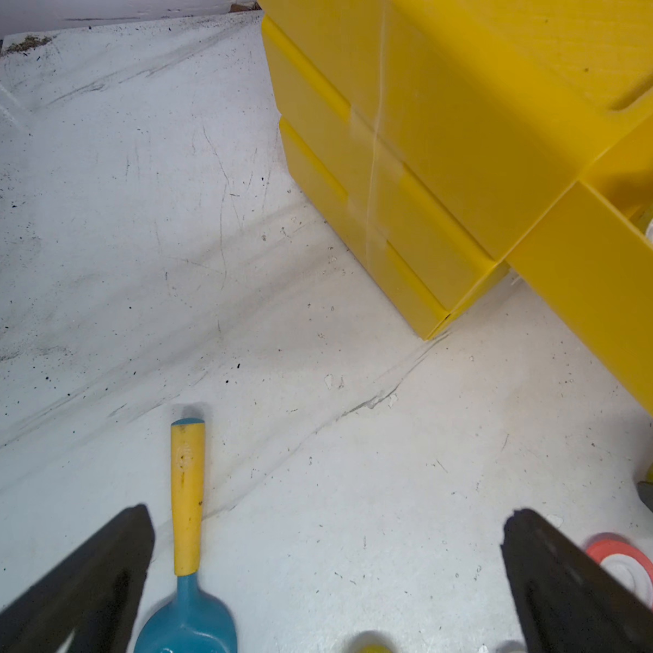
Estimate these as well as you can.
**Forward distance along the gripper's axis, fingertips to the fork at (185,497)?
(A) 8.6 inches (B) 5.0 inches**
(B) 5.0 inches

**Is the gripper to the left of the fork at (185,497) in the image?
(A) Yes (B) No**
(B) No

